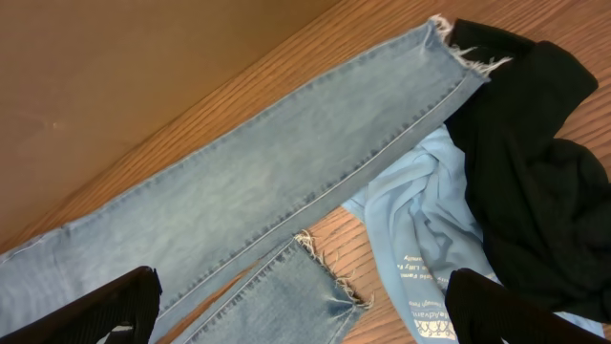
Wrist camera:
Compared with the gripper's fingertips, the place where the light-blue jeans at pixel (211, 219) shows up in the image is higher.
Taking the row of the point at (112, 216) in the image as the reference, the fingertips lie below it.
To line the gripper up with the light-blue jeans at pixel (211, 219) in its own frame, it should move 13 centimetres to the left and 17 centimetres down.
